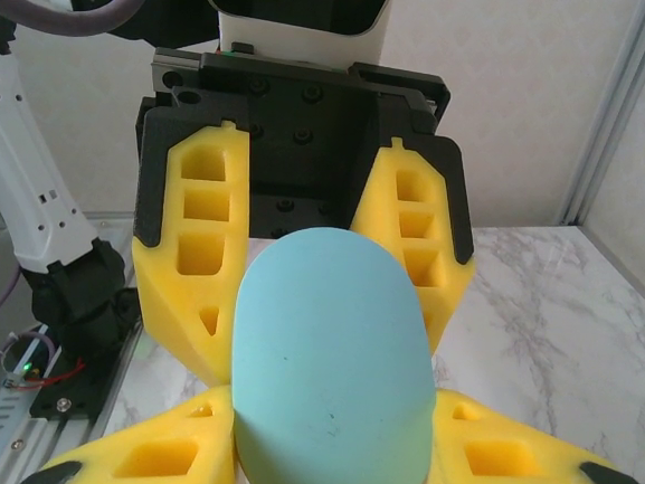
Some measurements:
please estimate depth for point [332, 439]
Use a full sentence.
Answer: In this image, the depth of point [332, 439] is roughly 7.9 centimetres.
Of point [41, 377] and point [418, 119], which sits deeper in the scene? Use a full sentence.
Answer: Depth comparison of point [41, 377] and point [418, 119]: the farther is point [41, 377].
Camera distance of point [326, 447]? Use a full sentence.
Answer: From the lens, point [326, 447] is about 7.8 centimetres away.
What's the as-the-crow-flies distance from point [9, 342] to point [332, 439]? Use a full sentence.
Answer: Between point [9, 342] and point [332, 439], the distance is 60.7 centimetres.
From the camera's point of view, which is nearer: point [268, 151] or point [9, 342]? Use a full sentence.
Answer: Comparing point [268, 151] and point [9, 342], the smaller distance from the camera belongs to point [268, 151].
